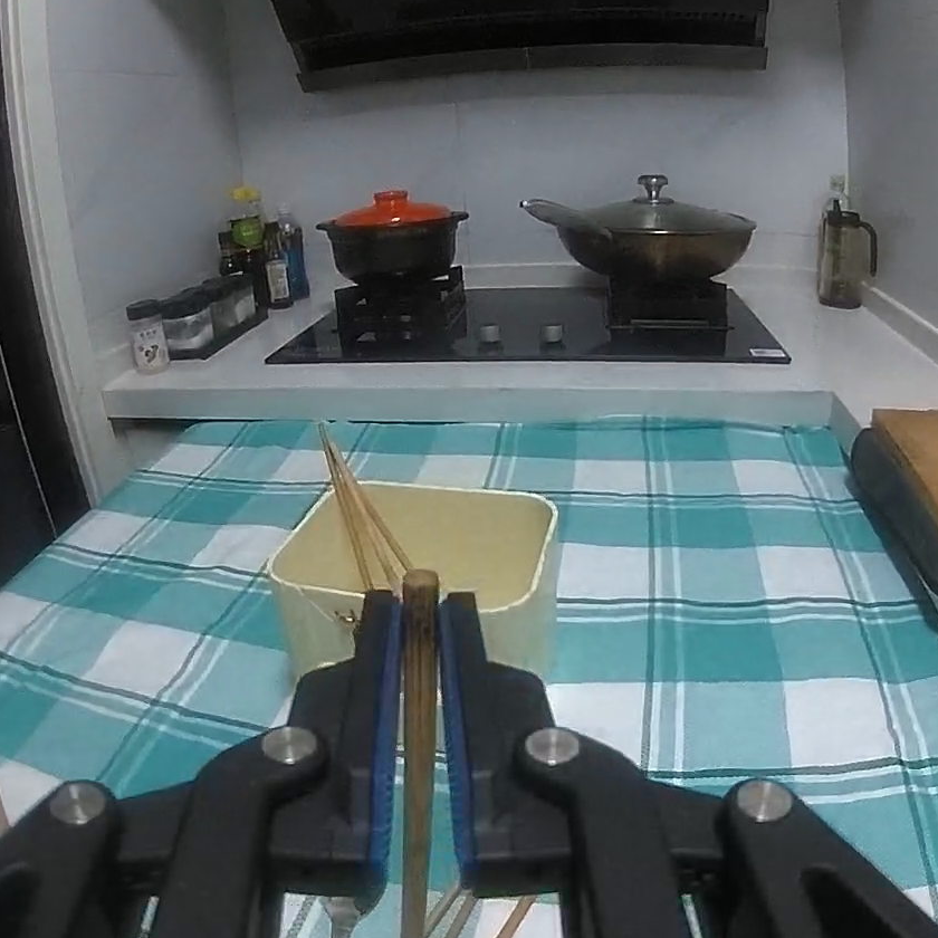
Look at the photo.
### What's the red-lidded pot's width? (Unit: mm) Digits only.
205

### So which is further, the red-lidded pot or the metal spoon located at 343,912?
red-lidded pot

